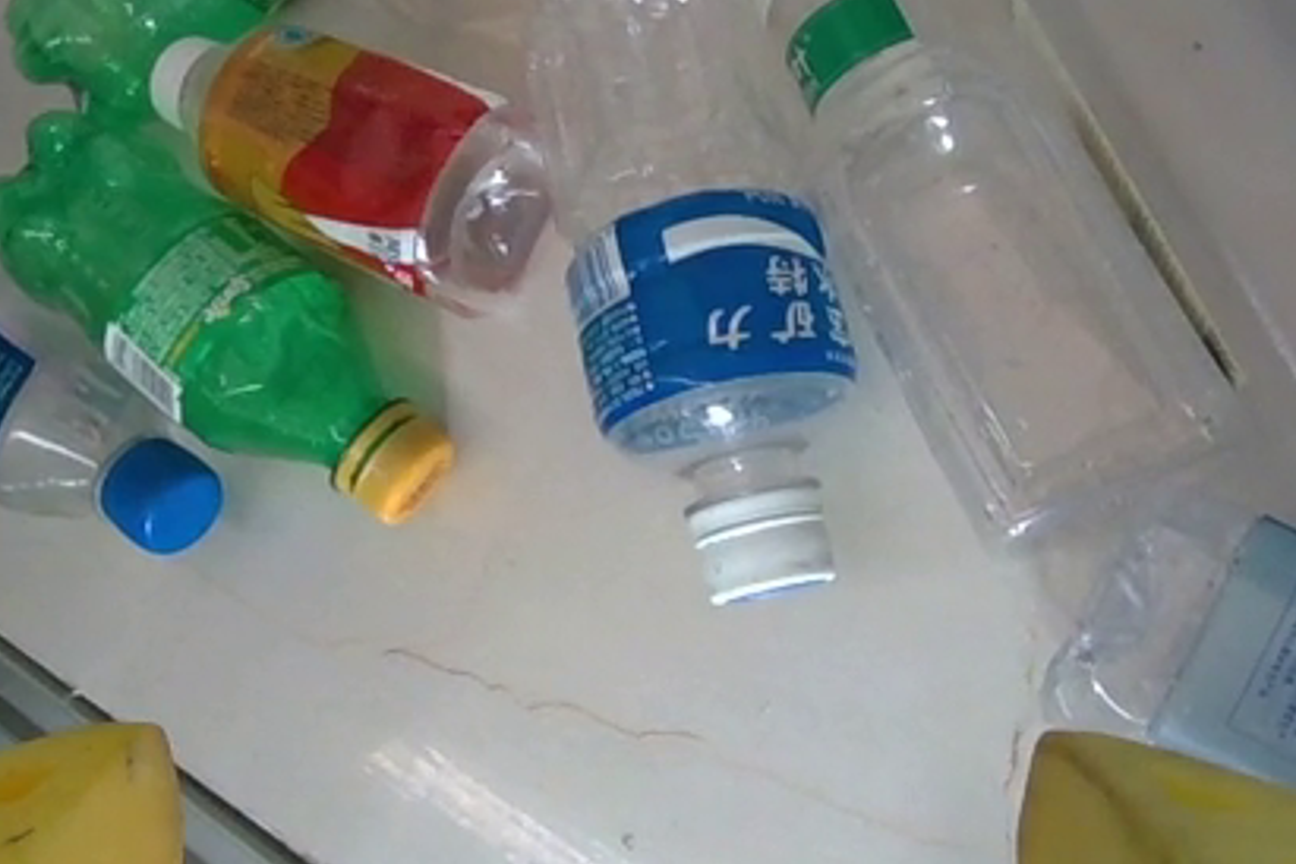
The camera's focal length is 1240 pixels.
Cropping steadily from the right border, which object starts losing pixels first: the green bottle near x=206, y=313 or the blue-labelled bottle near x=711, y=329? The blue-labelled bottle.
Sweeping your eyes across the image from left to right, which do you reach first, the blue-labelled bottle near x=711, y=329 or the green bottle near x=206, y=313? The green bottle.
